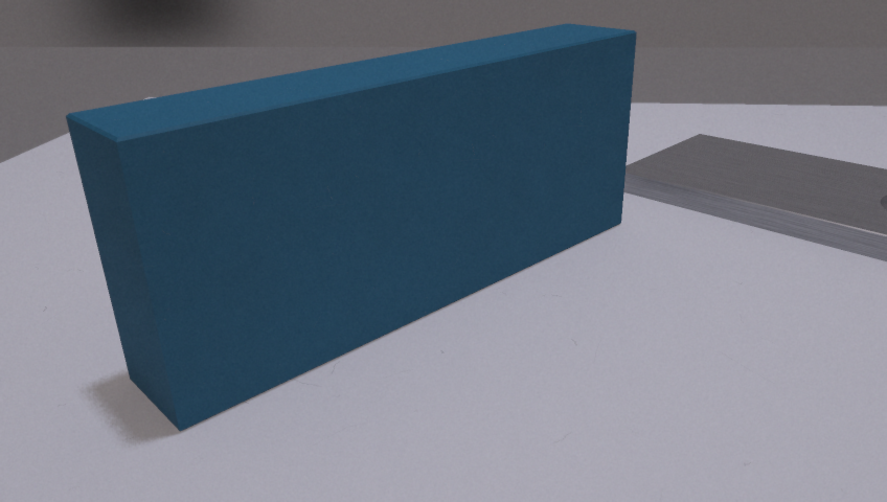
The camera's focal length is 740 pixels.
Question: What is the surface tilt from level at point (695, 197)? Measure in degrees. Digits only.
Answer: 90

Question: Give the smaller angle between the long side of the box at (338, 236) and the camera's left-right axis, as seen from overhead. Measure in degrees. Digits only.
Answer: 43

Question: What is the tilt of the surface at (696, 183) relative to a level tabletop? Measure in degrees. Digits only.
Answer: 2

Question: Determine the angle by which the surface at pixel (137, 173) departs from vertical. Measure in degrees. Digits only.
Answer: 0

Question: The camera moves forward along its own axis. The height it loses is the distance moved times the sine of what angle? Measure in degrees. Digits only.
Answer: 25

